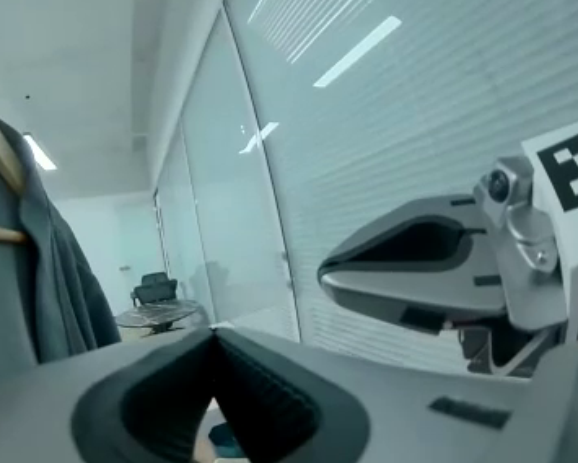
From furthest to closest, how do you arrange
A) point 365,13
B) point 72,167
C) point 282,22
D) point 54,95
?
point 72,167 > point 54,95 > point 282,22 > point 365,13

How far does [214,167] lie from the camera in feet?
4.332

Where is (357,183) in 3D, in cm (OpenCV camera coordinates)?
(17.1, -11.5, 61.9)

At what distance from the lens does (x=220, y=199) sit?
51.57 inches

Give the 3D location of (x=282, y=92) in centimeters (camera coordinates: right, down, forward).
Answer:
(-0.1, -45.4, 74.9)

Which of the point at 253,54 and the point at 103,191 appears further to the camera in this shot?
the point at 103,191

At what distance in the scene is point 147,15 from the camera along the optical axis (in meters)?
1.424

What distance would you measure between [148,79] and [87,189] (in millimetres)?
2391

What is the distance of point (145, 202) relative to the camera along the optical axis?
3749mm

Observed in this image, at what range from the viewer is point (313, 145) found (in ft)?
2.319

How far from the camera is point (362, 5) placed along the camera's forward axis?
455 mm

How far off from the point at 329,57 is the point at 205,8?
0.964 m

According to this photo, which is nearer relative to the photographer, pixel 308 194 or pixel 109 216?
pixel 308 194

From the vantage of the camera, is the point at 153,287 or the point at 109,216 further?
the point at 109,216

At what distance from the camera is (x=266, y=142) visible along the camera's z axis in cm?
88.4

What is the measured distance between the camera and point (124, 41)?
1.560 m

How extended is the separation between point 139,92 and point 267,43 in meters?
2.631

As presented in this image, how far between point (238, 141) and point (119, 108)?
9.100 ft

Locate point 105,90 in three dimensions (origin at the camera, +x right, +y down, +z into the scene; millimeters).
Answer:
(-2067, -1689, 2059)

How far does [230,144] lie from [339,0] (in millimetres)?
769

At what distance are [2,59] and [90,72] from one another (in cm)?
92.4

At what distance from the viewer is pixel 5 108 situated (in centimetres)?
135.5

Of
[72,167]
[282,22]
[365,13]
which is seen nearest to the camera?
[365,13]
